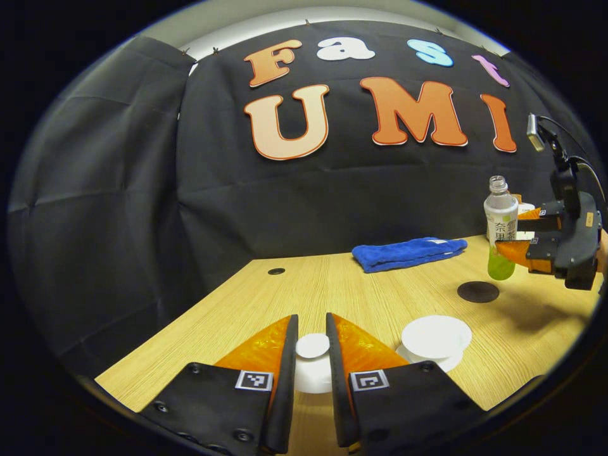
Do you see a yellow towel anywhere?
No.

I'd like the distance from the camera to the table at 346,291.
Roughly 17.7 inches.

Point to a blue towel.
406,252

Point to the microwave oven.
Not in frame.

